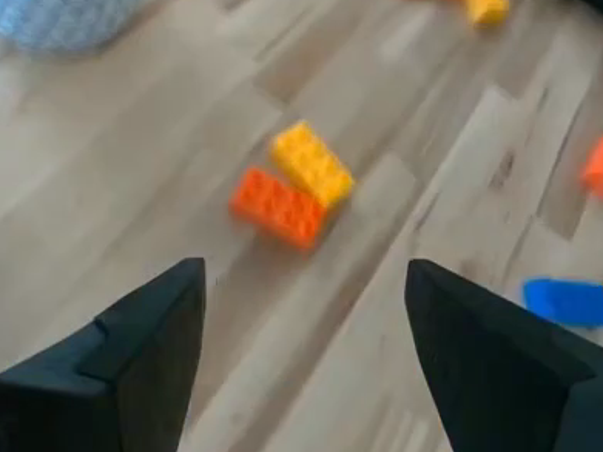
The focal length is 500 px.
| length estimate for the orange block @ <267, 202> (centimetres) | 6.5 |
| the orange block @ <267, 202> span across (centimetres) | 3.4 |
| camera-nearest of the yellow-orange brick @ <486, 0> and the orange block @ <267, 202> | orange block |
